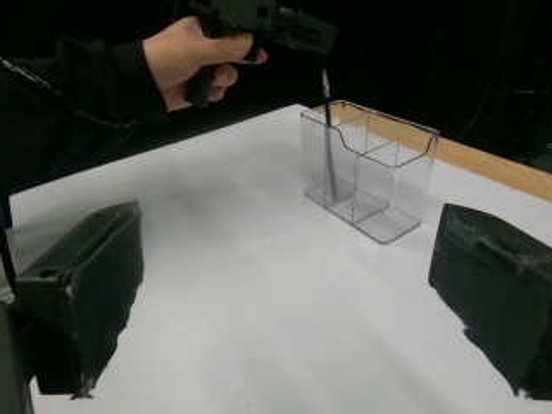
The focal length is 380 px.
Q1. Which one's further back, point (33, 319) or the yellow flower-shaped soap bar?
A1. I can't tell, because I don't see any yellow flower-shaped soap bar.

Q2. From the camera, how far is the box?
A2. 13.4 inches

